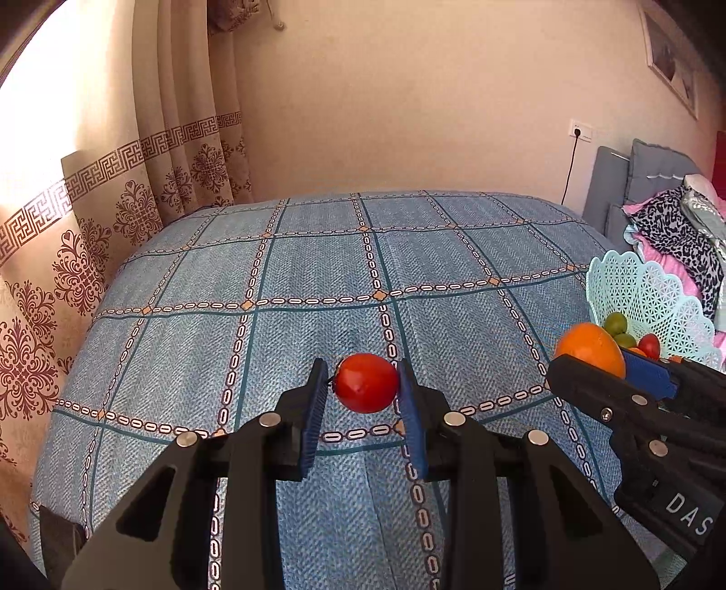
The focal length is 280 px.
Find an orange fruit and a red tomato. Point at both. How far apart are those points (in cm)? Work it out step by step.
Orange fruit: pixel (588, 343), depth: about 9.0 cm
Red tomato: pixel (364, 381), depth: about 10.7 cm
Gap in the image plane: about 9.9 cm
Depth gap = 10.7 - 9.0 = 1.7 cm
Distance = sqrt(gap in the image plane^2 + depth gap^2) = sqrt(9.9^2 + 1.7^2) = 10.0 cm
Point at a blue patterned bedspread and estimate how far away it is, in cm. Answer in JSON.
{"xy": [218, 318], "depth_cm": 24.0}
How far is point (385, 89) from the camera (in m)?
0.830
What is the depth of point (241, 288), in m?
0.272
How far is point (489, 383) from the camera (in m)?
0.191
